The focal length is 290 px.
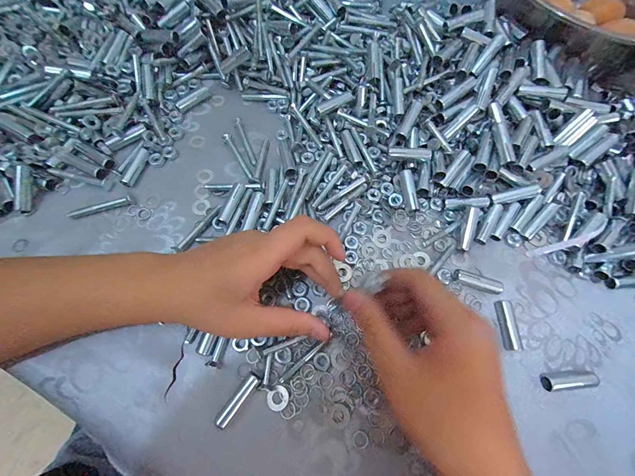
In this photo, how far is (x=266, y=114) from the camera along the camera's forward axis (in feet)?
1.034

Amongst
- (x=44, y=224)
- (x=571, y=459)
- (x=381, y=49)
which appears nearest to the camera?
(x=571, y=459)

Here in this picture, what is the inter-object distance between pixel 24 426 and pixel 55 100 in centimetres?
47.0

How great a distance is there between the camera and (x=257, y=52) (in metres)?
0.303

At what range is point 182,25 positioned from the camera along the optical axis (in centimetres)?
30.3

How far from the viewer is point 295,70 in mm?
301

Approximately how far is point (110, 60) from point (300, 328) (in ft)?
1.085

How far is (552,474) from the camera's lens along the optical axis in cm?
20.6

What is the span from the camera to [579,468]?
8.21 inches

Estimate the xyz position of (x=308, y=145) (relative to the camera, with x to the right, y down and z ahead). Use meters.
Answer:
(-0.009, -0.094, 0.296)

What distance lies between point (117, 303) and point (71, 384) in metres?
0.078

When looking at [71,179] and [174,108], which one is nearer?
[71,179]

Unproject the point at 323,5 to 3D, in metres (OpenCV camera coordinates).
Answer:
(0.006, -0.250, 0.315)

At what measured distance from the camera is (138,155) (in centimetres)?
27.7

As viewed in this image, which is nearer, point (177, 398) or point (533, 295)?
point (177, 398)

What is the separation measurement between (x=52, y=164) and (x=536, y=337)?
1.486 feet

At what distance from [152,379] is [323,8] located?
388 mm

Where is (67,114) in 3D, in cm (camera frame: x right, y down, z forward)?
(-23.8, -11.7, 27.8)

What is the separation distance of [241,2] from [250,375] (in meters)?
0.359

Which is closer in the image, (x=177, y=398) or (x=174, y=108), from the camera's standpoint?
(x=177, y=398)

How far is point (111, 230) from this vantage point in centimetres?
26.0

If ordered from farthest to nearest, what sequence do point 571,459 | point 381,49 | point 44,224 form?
point 381,49, point 44,224, point 571,459

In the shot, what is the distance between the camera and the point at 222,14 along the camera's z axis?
300mm
